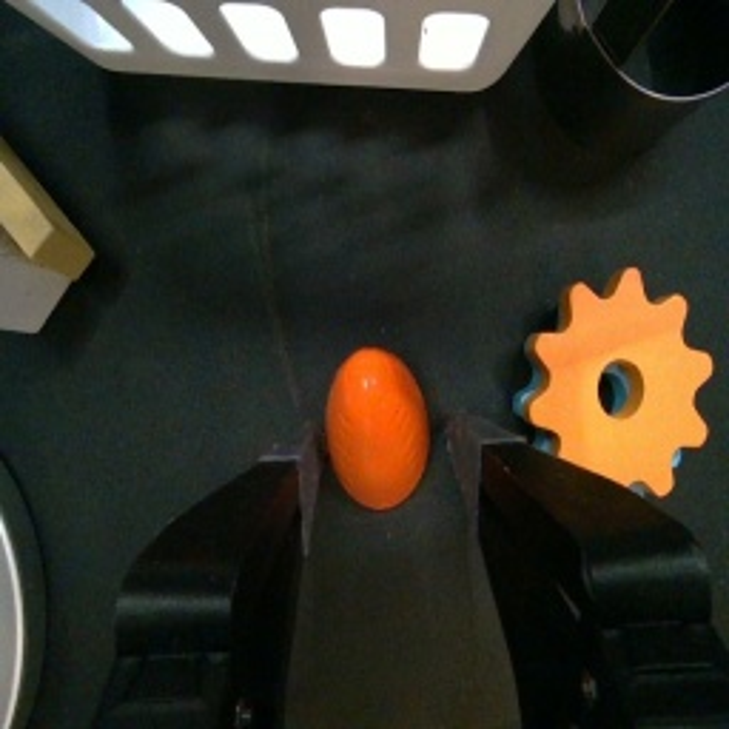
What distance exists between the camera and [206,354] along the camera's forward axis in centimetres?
15.0

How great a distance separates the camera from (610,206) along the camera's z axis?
0.14m

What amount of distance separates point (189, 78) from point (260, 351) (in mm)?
74

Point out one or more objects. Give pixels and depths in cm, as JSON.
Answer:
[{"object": "orange gear", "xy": [619, 385], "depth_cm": 13.4}]

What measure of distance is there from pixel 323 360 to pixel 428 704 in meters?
0.09

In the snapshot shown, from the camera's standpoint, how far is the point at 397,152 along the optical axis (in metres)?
0.15

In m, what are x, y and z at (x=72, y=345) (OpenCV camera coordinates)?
(-0.102, -0.006, 0.154)

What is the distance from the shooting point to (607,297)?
0.411ft

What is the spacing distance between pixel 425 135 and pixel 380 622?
120 millimetres

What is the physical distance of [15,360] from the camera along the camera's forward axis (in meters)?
0.15

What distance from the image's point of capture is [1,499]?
0.15 meters

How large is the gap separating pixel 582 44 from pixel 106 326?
0.16 m

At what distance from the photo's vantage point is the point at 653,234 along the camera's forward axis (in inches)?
5.48

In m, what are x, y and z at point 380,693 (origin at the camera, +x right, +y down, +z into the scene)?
(0.005, 0.080, 0.146)

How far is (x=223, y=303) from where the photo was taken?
0.492 feet
